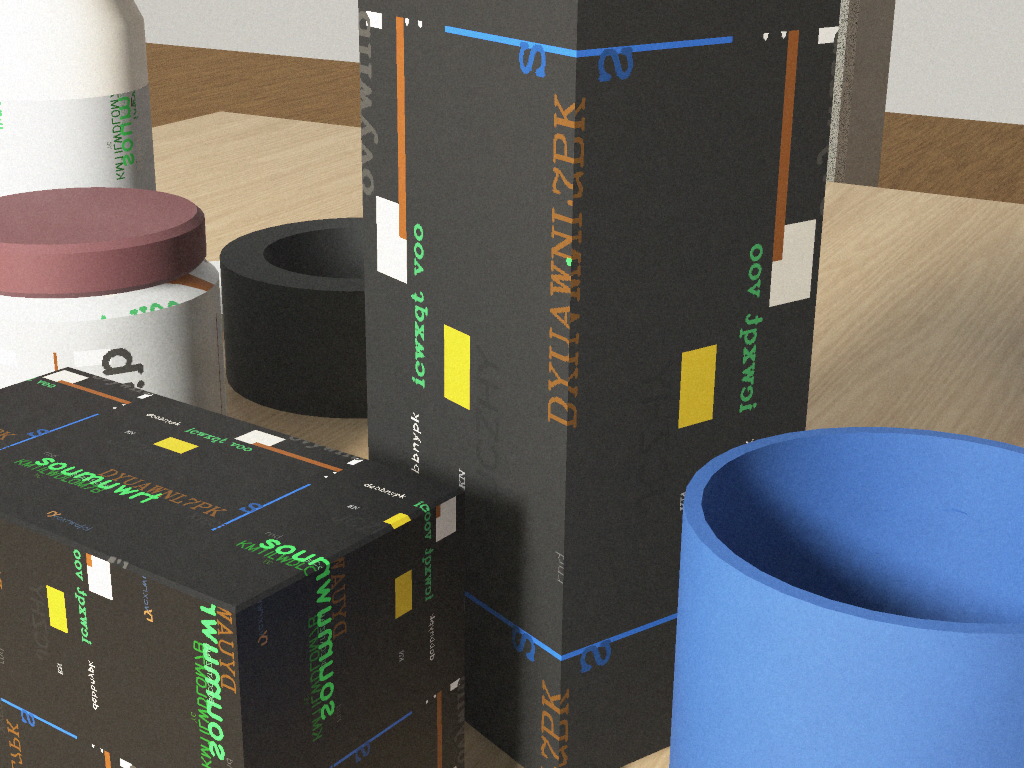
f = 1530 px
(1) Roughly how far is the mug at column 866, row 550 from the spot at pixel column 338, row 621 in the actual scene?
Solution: 103 mm
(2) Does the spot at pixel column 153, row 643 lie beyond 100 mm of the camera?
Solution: yes
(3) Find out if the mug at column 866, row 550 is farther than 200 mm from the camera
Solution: yes
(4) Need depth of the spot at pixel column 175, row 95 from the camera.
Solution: 5080 mm
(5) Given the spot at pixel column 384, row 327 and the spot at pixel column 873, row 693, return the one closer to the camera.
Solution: the spot at pixel column 873, row 693
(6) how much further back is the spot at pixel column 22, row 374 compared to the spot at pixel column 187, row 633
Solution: 148 mm
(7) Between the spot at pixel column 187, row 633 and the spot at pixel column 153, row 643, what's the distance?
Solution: 11 mm
